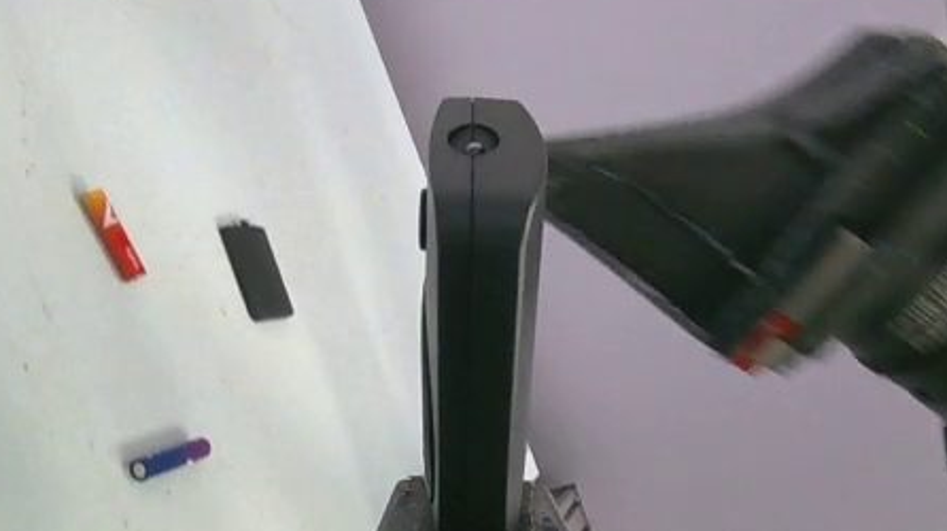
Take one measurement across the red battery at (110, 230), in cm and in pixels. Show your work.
Actual size ≈ 4.3 cm
Edges: (89, 191), (135, 277)
Size in the image = √((135 − 89)² + (277 − 191)²) = 98 px
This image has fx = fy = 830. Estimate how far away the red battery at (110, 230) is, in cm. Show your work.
Depth = focal length × actual size / size in the image = 830 × 4.3 / 98 = 36.4 cm
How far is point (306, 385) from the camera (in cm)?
49.4
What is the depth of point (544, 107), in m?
0.81
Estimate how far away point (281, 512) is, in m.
0.43
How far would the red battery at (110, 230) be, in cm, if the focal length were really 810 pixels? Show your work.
Depth = focal length × actual size / size in the image = 810 × 4.3 / 98 = 35.5 cm
